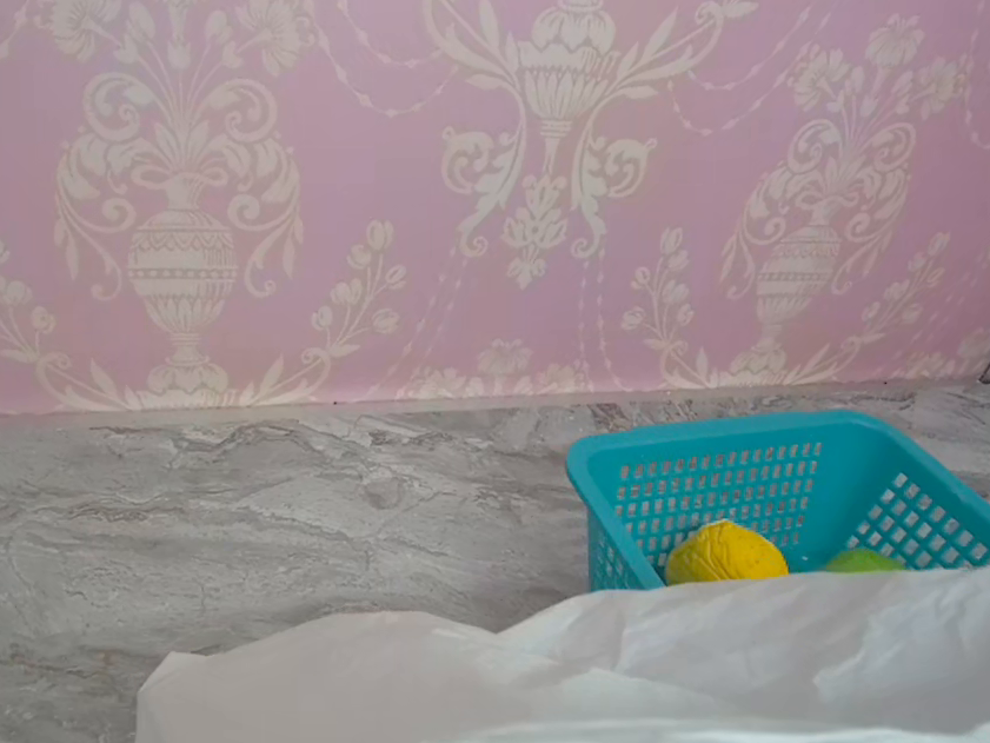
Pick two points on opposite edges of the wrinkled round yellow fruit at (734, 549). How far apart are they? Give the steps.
Actual span: about 6.3 cm
Edges: (671, 554), (776, 547)
Span in pixels = sqrt((776 - 671)^2 + (554 - 547)^2) = 105 px
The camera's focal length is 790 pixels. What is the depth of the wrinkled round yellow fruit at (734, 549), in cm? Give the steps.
Depth = focal length * actual span / span in pixels = 790 * 6.3 / 105 = 47.4 cm
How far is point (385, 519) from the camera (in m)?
0.577
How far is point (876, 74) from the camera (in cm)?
65.0
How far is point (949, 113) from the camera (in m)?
0.687
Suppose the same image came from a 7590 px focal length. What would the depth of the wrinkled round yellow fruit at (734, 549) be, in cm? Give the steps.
Depth = focal length * actual span / span in pixels = 7590 * 6.3 / 105 = 455.4 cm
